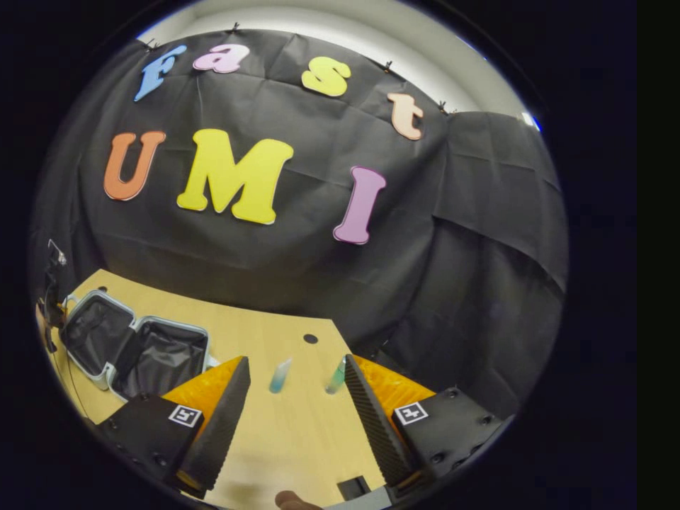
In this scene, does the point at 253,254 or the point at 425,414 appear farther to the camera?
the point at 253,254

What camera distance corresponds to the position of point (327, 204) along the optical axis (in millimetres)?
804

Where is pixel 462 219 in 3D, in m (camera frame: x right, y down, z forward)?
(0.569, -0.191, 0.960)

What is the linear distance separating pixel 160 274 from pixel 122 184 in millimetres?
444

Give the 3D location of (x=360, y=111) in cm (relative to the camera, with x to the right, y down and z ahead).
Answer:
(12.0, -65.5, 77.5)

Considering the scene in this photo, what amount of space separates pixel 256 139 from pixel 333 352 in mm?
873

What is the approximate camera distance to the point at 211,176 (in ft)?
2.140

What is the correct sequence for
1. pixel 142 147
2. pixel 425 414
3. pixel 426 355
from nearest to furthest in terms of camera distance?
1. pixel 425 414
2. pixel 142 147
3. pixel 426 355

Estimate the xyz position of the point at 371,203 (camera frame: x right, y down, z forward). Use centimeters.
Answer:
(12.7, -22.4, 87.4)

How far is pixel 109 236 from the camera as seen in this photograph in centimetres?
55.3

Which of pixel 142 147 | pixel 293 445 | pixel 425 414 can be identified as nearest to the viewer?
pixel 425 414

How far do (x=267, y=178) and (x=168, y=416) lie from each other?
0.787 m

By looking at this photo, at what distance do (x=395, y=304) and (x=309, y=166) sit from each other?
0.789m

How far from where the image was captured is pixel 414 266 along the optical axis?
1064mm

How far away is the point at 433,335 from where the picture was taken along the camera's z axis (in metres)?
0.987

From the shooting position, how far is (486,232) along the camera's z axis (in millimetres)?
868

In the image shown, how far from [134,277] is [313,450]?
35.90 inches

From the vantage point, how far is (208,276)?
0.744 metres

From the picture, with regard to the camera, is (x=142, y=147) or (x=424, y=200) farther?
(x=424, y=200)

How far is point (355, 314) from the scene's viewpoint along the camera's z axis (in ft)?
3.326

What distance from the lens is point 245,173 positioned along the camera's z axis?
691mm

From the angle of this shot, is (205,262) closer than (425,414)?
No

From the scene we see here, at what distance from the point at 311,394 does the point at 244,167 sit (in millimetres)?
819
